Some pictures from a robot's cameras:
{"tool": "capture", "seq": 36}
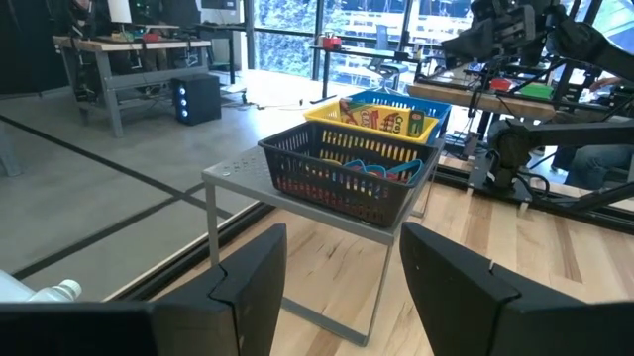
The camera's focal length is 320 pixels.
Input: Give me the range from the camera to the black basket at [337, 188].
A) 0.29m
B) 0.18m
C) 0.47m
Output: A
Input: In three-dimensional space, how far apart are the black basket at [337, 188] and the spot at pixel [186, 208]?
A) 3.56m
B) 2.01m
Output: B
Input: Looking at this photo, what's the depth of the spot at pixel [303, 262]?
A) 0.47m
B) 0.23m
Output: A
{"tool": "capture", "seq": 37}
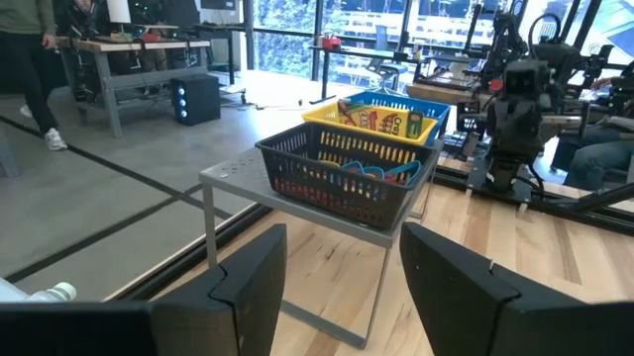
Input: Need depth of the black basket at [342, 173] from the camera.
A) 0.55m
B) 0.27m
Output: B
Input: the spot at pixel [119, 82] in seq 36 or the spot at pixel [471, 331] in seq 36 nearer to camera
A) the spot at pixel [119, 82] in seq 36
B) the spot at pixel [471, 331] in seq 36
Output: B
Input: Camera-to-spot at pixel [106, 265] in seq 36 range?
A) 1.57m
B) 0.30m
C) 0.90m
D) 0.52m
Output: A
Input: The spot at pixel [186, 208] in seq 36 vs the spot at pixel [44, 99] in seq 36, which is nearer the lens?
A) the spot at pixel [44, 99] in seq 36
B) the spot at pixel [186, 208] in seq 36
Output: B
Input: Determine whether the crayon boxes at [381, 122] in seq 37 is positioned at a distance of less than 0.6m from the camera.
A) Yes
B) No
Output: A
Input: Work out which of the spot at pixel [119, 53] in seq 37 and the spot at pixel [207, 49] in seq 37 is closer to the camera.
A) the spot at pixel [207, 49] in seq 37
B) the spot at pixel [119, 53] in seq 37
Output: B
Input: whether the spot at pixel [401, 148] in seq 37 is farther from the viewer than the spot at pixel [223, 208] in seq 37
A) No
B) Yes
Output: A
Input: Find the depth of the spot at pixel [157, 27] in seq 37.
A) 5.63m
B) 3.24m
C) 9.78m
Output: B
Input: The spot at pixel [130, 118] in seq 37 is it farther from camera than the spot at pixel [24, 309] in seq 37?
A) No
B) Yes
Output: B
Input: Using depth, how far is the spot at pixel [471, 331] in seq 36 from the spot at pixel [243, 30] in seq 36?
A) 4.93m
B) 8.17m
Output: A
